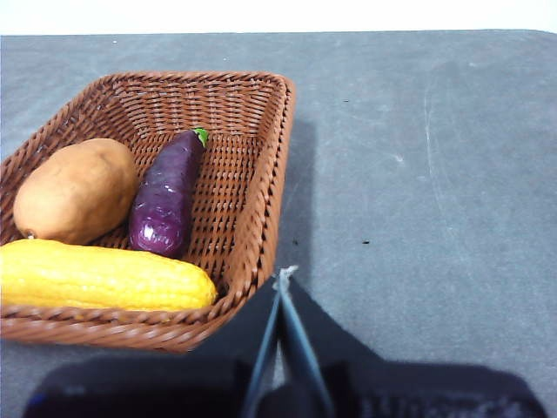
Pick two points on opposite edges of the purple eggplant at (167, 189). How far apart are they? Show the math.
True span ≈ 3.4 cm
Endpoints: (141, 184), (192, 194)
Span in the image = √((192 − 141)² + (194 − 184)²) = 52 px
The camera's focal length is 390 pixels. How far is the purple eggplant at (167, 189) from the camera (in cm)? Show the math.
Distance = focal length × true span / span in the image = 390 × 3.4 / 52 = 25.5 cm
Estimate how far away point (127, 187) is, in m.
0.270
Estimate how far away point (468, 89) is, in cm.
48.8
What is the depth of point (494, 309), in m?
0.246
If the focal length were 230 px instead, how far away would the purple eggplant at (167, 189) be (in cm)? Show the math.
Distance = focal length × true span / span in the image = 230 × 3.4 / 52 = 15.0 cm
